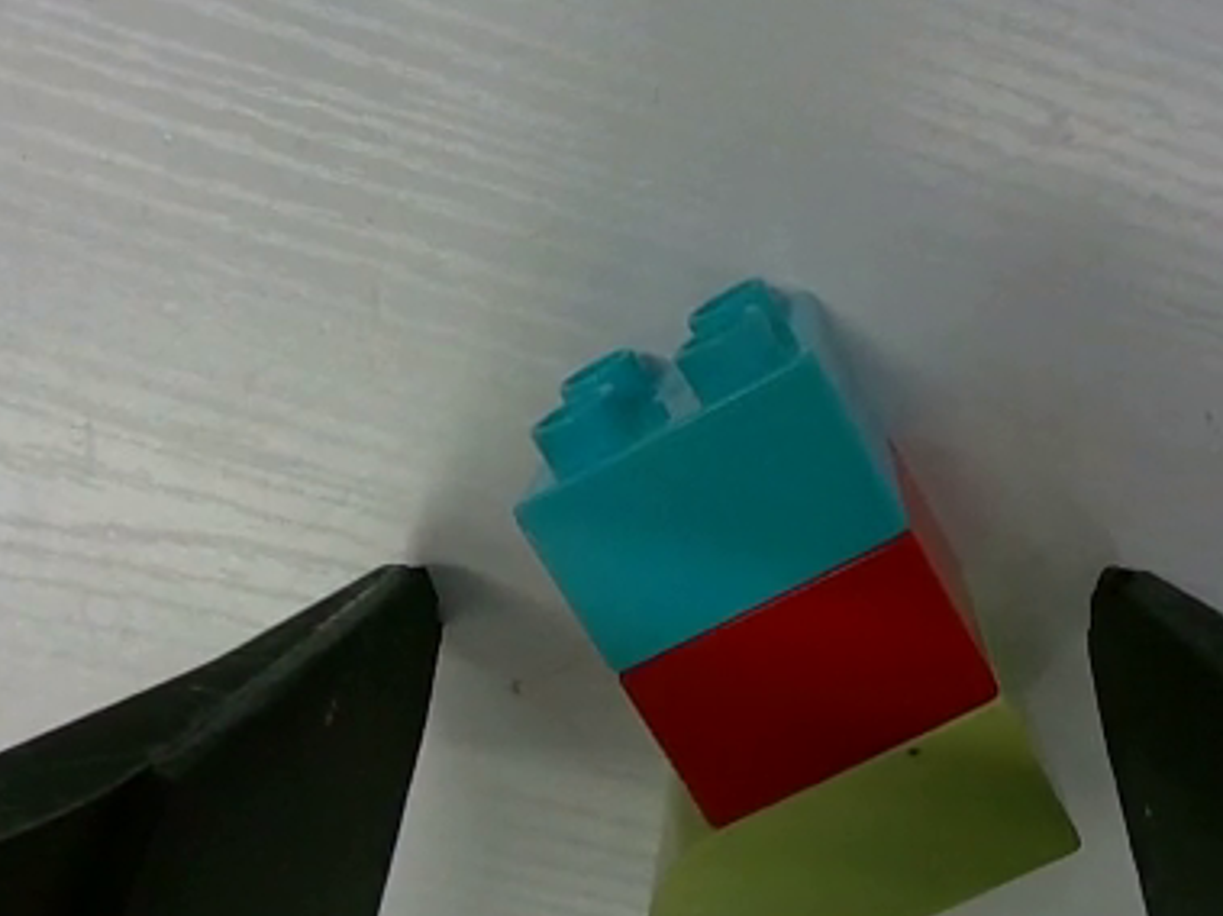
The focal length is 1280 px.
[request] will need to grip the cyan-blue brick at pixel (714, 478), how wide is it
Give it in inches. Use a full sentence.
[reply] A grasp on the cyan-blue brick at pixel (714, 478) requires a jaw opening of about 1.3 in.
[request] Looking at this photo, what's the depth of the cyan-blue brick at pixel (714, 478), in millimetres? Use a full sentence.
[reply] The cyan-blue brick at pixel (714, 478) sits 114 mm from the camera.
